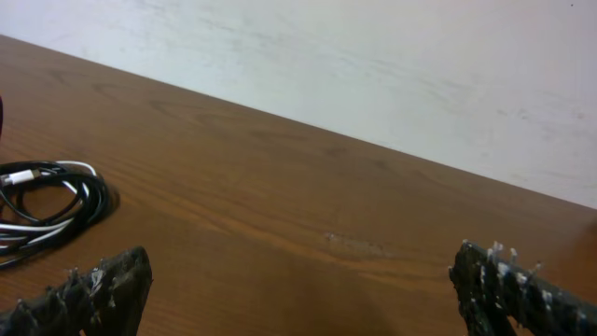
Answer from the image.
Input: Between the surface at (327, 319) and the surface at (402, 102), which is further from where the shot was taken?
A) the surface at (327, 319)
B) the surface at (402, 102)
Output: B
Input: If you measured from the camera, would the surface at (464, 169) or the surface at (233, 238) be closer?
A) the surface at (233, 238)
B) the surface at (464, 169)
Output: A
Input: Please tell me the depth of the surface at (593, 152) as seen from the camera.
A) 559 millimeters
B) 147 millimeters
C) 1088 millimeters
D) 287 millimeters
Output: A
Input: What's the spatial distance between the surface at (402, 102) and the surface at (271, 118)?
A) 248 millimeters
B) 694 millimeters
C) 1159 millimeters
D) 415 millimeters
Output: A
